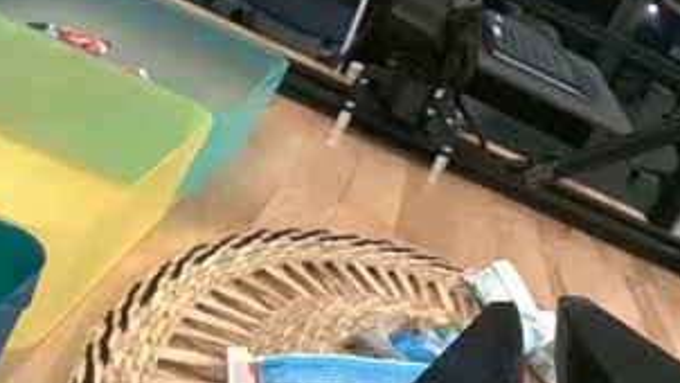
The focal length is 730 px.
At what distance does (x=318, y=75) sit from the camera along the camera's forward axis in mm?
792

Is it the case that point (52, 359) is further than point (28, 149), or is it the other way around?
point (28, 149)

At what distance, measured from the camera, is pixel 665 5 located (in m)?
2.608

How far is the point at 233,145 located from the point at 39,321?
0.242 meters

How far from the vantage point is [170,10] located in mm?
609

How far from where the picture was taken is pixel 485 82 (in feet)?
3.382

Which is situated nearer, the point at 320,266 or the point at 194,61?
the point at 320,266

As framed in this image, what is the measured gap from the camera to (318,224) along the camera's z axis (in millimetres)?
528

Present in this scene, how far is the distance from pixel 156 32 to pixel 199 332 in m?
0.334

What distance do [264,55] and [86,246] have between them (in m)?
0.313

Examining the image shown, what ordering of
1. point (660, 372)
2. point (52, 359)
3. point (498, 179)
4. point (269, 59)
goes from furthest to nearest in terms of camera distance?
point (498, 179) > point (269, 59) > point (52, 359) > point (660, 372)

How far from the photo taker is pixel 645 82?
106.63 inches

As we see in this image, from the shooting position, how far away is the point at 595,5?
270.5 centimetres

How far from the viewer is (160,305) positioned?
36.5 centimetres

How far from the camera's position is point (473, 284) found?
0.499m

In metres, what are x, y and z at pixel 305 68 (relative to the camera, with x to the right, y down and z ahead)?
(-0.033, -0.130, 0.789)

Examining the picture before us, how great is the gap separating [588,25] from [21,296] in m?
2.782

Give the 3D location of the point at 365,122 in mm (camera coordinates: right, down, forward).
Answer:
(29, -69, 744)

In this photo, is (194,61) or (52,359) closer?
(52,359)

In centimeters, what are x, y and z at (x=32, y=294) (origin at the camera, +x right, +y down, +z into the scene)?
(-10.7, 3.6, 27.6)

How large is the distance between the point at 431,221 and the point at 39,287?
370mm

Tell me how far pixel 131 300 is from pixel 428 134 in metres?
0.443

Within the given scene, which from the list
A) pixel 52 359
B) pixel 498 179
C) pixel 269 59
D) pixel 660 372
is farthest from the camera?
pixel 498 179
